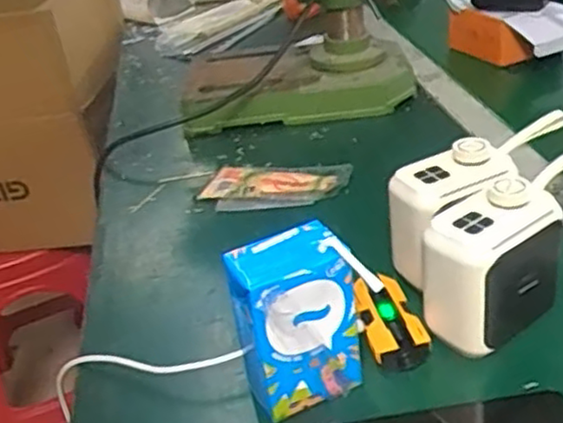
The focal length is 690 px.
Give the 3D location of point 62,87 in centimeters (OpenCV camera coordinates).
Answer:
(-36.4, -20.7, 114.2)

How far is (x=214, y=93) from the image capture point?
33.60 inches

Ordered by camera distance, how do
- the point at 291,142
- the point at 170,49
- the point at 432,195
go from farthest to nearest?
1. the point at 170,49
2. the point at 291,142
3. the point at 432,195

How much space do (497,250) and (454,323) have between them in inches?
2.52

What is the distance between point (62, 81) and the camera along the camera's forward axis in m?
1.13

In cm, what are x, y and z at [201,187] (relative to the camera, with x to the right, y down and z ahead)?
(-8.4, -2.6, 73.0)

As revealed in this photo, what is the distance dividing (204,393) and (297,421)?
80mm

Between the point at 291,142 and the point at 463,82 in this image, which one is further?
the point at 463,82

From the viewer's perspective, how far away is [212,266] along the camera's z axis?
0.61 metres

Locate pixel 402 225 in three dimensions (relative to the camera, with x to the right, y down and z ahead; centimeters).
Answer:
(8.7, 1.0, 50.3)

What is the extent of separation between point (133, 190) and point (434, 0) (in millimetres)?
988

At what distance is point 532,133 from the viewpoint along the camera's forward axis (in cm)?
51.9

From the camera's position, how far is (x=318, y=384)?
43.7cm

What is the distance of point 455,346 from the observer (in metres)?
0.46

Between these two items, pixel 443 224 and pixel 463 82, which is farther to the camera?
pixel 463 82

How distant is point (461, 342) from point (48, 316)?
158.1 centimetres

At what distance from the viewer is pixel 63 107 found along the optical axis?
115.7cm

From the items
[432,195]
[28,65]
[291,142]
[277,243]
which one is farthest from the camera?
[28,65]

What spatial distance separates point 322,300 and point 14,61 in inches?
34.28

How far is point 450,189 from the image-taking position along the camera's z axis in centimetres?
48.4

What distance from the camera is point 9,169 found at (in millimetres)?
1222

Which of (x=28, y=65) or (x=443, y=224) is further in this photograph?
(x=28, y=65)

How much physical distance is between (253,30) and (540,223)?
926 millimetres
